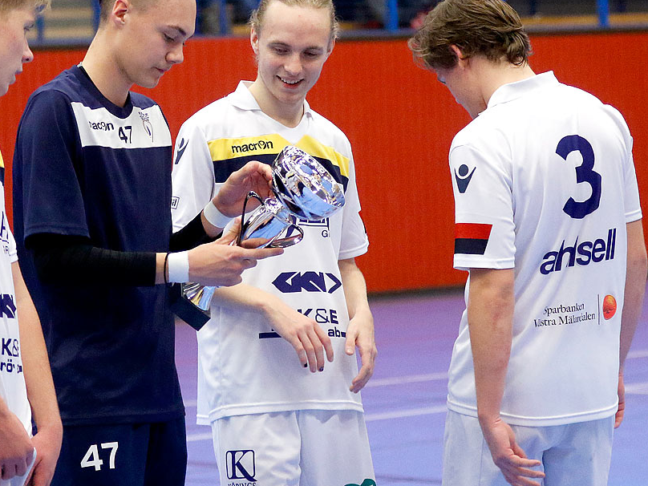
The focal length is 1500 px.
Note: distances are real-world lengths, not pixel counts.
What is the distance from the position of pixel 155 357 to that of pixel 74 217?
43 cm

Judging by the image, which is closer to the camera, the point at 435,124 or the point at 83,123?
the point at 83,123

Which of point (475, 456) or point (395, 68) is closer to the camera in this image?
point (475, 456)

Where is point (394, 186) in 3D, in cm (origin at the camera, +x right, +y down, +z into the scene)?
(75, -60, 1609)

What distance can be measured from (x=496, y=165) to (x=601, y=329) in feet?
1.89

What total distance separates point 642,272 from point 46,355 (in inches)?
72.1

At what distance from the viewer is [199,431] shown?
30.3ft

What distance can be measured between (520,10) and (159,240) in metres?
13.4

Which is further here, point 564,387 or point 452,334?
point 452,334

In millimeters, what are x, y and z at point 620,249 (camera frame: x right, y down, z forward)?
(817, 16, 4215)

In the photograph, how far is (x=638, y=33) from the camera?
57.7 ft

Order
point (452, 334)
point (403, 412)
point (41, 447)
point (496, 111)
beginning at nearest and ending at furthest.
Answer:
point (41, 447) < point (496, 111) < point (403, 412) < point (452, 334)

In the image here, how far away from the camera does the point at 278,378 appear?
14.3 feet

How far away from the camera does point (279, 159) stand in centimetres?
377

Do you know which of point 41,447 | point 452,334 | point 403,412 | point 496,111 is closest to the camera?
point 41,447

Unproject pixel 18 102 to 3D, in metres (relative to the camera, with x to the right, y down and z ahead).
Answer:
(-2.82, -1.30, 13.68)

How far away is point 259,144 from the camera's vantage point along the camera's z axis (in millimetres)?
4477

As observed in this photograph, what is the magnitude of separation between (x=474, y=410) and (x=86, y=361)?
111 cm

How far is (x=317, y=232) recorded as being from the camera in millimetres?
4520

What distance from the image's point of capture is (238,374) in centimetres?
436

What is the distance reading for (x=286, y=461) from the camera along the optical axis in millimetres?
4278

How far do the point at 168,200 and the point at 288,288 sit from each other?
66cm

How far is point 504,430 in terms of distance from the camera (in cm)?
397
